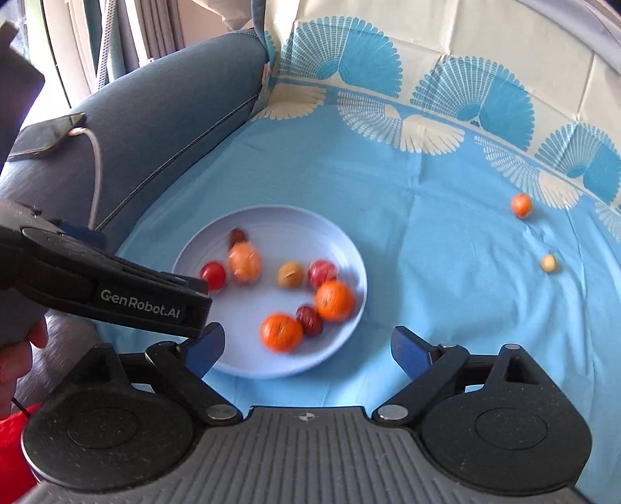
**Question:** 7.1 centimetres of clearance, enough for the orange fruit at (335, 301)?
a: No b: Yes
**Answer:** b

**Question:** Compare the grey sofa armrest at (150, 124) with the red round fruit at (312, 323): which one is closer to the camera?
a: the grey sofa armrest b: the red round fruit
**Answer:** b

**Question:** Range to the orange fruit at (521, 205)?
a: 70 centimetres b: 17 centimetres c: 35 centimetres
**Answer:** c

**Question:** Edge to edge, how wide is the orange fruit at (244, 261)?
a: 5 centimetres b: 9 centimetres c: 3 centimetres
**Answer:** c

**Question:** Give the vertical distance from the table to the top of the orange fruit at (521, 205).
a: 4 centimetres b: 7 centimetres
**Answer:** a

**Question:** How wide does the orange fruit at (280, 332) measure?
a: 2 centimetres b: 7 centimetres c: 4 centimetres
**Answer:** c

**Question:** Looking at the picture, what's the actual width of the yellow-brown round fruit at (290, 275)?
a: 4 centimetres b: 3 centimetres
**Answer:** b

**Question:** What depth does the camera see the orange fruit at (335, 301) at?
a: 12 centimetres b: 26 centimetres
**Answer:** b

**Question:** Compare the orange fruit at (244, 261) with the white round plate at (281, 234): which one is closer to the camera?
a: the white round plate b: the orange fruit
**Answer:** b

